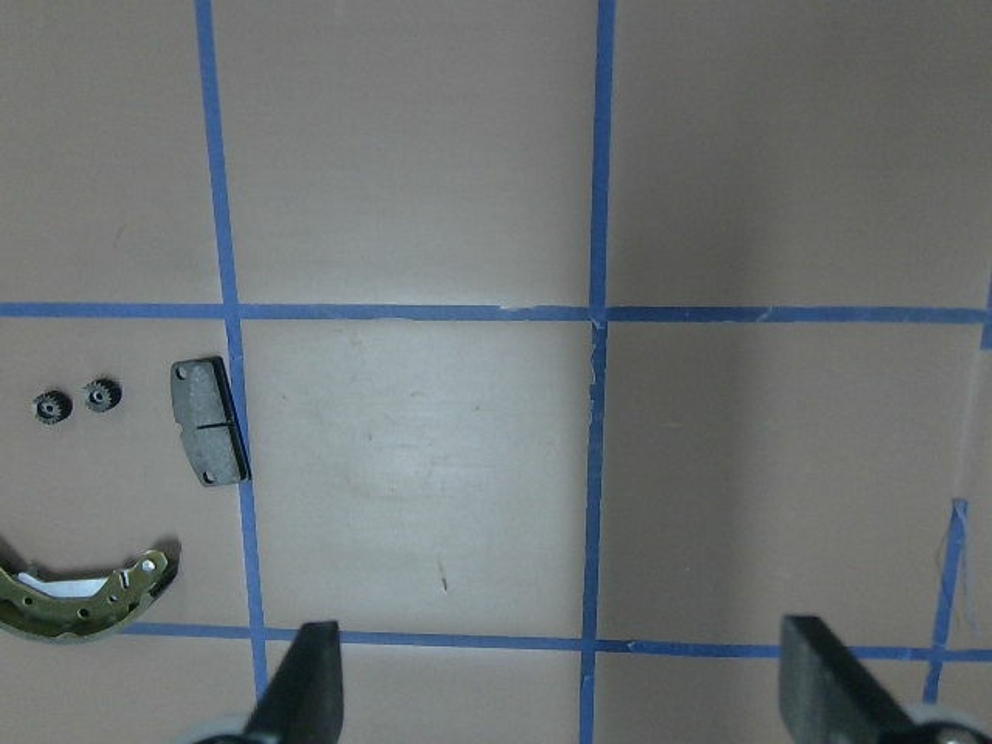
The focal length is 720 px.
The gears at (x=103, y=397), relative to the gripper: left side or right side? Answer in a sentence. That's left.
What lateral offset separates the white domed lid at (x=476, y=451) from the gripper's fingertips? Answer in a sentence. I can't tell, because I don't see any white domed lid.
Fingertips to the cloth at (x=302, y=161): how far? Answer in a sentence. No cloth in view, so I can't say.
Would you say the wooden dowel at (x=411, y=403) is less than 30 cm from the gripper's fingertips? I don't see a wooden dowel.
